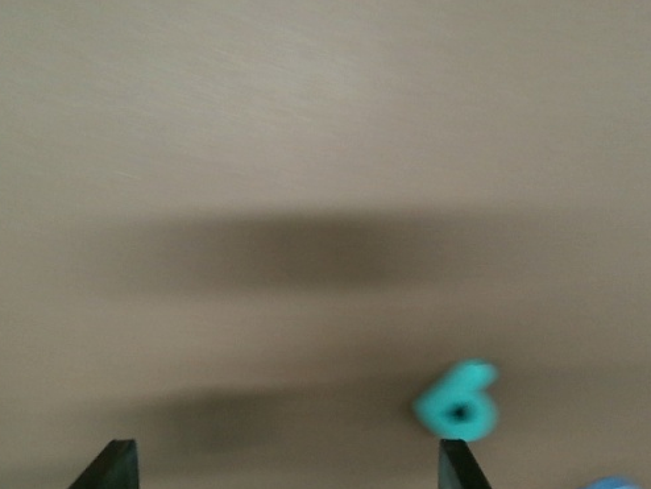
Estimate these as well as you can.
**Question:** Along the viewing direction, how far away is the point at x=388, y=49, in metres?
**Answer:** 0.19 metres

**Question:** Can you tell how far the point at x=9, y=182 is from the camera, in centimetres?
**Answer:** 19 centimetres

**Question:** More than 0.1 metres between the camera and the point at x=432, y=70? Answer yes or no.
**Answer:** Yes

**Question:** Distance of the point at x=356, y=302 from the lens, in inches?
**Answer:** 8 inches

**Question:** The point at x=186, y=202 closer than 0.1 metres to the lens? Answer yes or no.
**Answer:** No

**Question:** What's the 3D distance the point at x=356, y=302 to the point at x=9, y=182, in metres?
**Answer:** 0.14 metres

